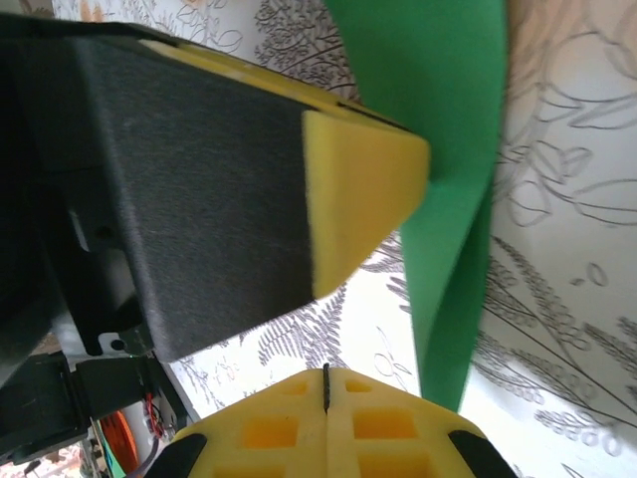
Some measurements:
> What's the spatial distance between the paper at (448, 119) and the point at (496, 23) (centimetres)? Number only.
2
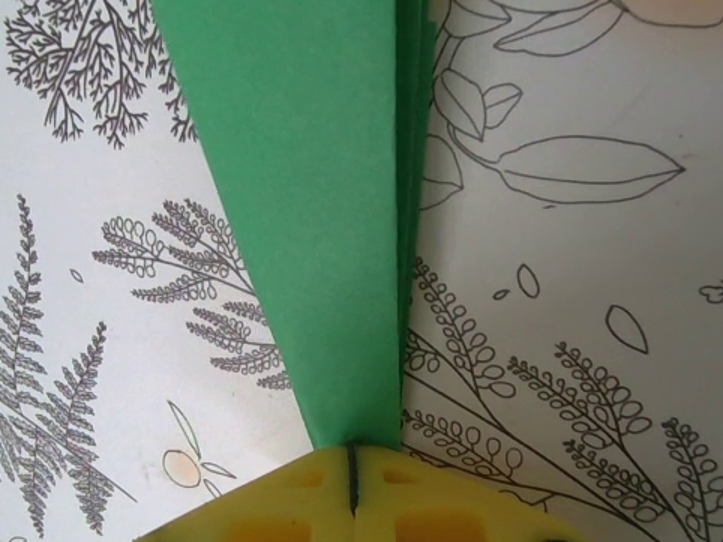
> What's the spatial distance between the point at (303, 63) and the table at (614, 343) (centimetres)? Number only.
5
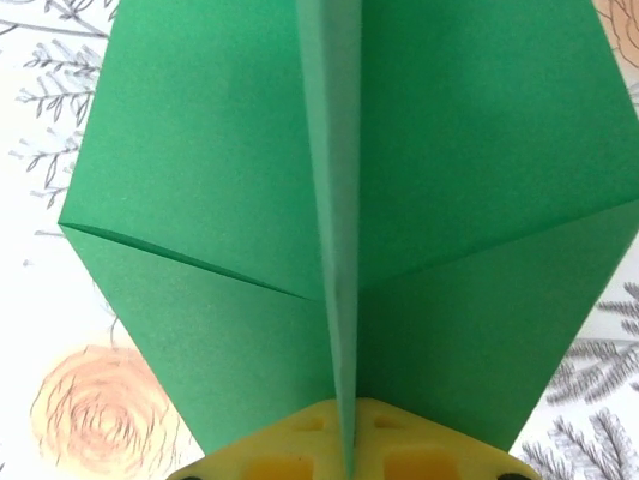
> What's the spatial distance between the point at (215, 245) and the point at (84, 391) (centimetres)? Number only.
6
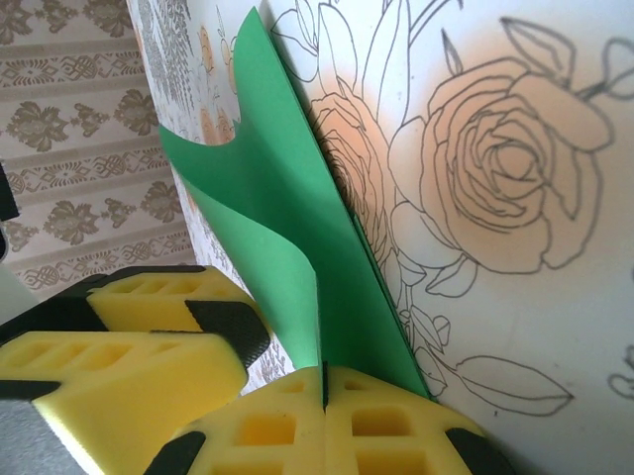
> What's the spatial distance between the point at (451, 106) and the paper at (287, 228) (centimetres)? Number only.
6
